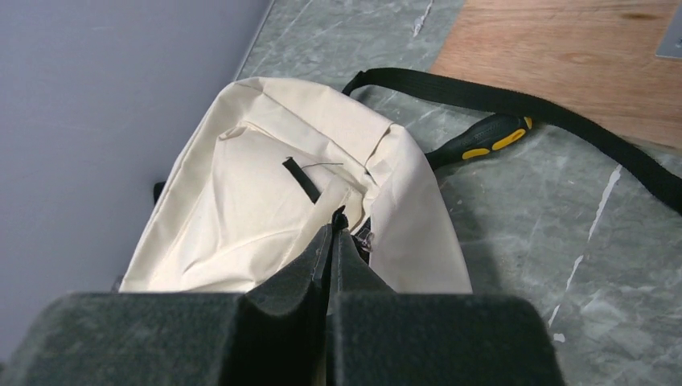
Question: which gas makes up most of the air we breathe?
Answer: nitrogen

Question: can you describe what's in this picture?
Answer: a pale fabric bag lies on a grey, scuffed surface with dark gripper fingers reaching toward it. a tool with a black and yellow handle sits beside the bag, and a long black strap runs off to the right. there's also a piece of wood in the upper right corner.

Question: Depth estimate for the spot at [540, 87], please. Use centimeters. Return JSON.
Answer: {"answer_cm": 29.4}

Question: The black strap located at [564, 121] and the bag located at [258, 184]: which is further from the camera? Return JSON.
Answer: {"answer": "bag"}

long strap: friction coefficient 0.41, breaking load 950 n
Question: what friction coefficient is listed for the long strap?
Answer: 0.41 (no unit)

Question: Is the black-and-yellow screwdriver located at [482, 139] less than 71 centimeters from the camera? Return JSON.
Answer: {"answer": true}

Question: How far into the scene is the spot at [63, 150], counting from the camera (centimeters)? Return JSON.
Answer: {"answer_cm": 46.0}

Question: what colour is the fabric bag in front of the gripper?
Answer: the bag is a cream or off-white colour.

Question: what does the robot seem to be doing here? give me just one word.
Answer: grasping

